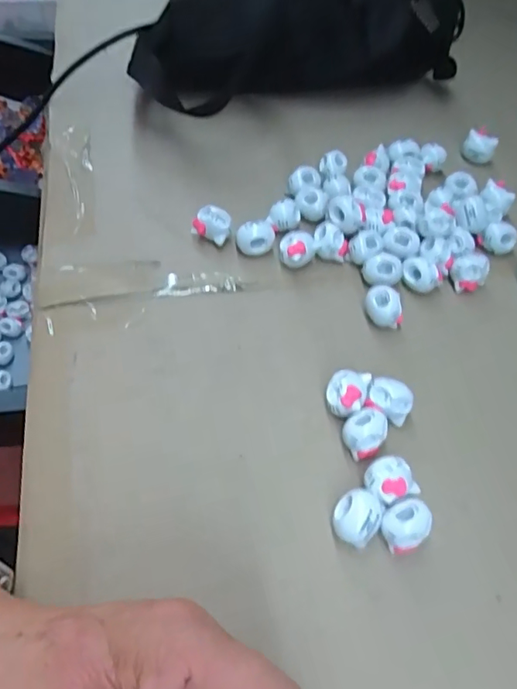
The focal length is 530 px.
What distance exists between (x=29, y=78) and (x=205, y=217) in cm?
53.9

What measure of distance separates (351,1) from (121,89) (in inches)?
8.34

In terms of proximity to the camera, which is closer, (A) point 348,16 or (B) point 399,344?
(B) point 399,344

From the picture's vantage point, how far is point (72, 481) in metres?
0.28

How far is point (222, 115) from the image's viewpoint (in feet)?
1.44

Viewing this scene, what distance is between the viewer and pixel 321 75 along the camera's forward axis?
0.48m

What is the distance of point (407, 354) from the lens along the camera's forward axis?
33.0cm

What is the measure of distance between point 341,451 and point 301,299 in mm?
105

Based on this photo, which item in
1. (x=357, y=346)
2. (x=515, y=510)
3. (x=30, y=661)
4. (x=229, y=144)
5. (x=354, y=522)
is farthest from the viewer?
(x=229, y=144)

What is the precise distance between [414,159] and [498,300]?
13.8cm

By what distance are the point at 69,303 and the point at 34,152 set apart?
0.45m

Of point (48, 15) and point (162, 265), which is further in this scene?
point (48, 15)

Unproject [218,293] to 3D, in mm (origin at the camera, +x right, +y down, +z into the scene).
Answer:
(-26, -33, 344)

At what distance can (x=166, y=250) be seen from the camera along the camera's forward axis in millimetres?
360

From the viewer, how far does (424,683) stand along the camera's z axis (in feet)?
0.82

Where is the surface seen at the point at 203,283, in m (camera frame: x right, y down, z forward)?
(-0.036, -0.039, 0.344)

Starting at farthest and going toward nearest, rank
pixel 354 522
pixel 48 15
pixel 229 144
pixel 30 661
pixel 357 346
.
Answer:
pixel 48 15
pixel 229 144
pixel 357 346
pixel 354 522
pixel 30 661

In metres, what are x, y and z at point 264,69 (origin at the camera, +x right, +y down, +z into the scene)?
(0.005, -0.229, 0.443)

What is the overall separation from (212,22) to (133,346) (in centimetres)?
25.9

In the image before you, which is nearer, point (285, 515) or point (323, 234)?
point (285, 515)

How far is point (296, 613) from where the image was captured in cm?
25.8

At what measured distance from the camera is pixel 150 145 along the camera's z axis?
42.7 centimetres

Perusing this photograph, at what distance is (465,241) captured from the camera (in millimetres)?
369
